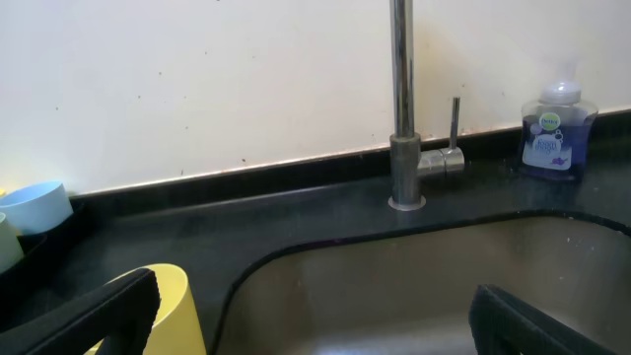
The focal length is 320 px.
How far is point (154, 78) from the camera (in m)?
0.450
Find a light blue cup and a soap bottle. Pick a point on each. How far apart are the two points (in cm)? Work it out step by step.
Light blue cup: at (35, 207), depth ≈ 42.9 cm
Soap bottle: at (559, 114), depth ≈ 43.0 cm
Gap across the image ≈ 71.3 cm
Depth gap = 43.0 - 42.9 = 0.1 cm
Total distance = √(gap across the image² + depth gap²) = √(71.3² + 0.1²) = 71.3 cm
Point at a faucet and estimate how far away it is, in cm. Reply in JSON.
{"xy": [412, 164], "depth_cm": 40.4}
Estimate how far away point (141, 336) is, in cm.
9.1
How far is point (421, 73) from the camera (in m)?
0.477
